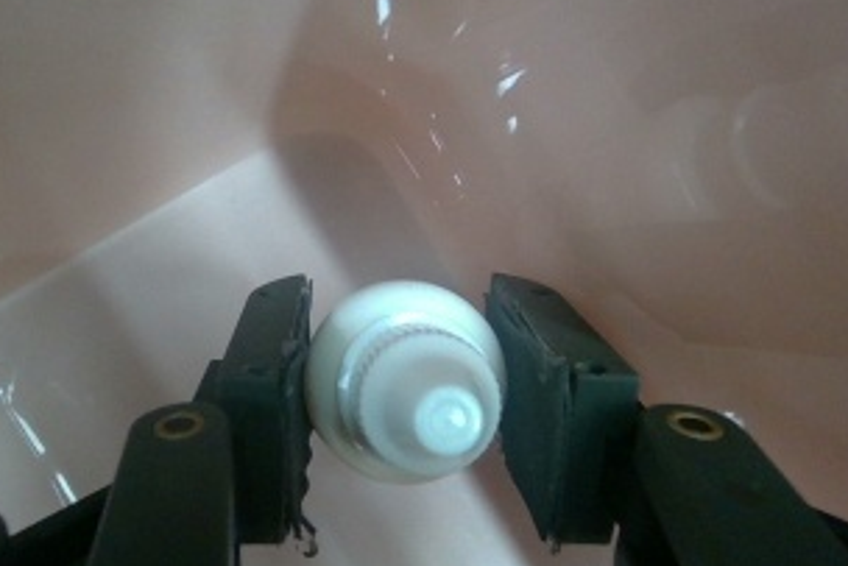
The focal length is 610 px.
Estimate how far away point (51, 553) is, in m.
0.061
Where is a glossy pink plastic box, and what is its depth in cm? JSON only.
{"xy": [37, 165], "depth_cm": 14.2}
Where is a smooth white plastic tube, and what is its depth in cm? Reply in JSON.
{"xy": [403, 380], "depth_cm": 7.3}
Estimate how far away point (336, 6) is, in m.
0.150
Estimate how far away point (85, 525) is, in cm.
6.4
